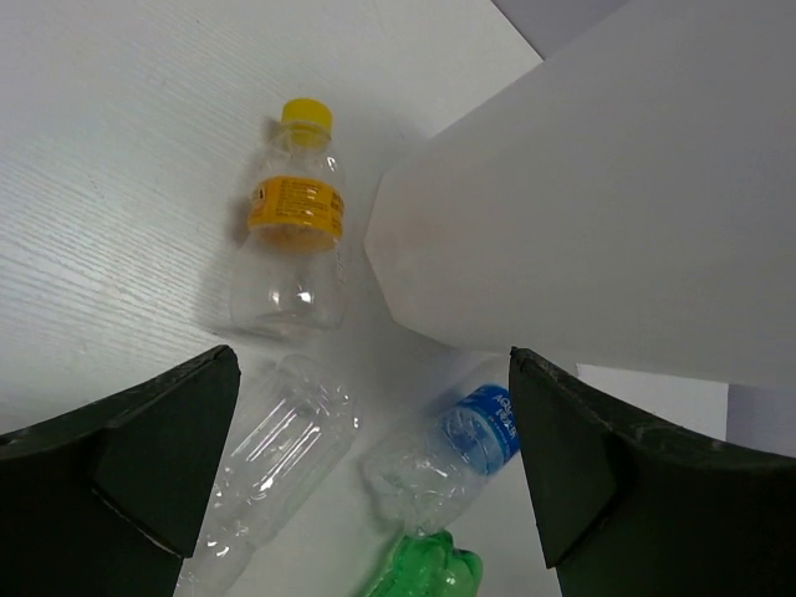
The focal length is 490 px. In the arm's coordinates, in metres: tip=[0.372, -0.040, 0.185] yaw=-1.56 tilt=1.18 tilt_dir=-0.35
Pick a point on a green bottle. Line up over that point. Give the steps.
Green bottle: pixel (424, 566)
Going straight down, the gripper lands at: (191, 368)
Offset right in the image ≈ 0.146 m
Offset up in the image ≈ -0.129 m
Image right, in the arm's axes = (cos(yaw), sin(yaw)) = (cos(-1.56), sin(-1.56)) = (0.011, -1.000)
Image up, in the arm's axes = (-sin(yaw), cos(yaw)) = (1.000, 0.011)
Move = offset right · image right + offset up · image up = 0.146 · (0.011, -1.000) + (-0.129) · (1.000, 0.011) = (-0.127, -0.147) m
Target = tip + move = (0.372, -0.040) + (-0.127, -0.147) = (0.245, -0.187) m
Distance to move = √((-0.127)² + (-0.147)²) = 0.194 m
Lined up already (within 0.02 m)? 0.194 ≥ 0.02, so no
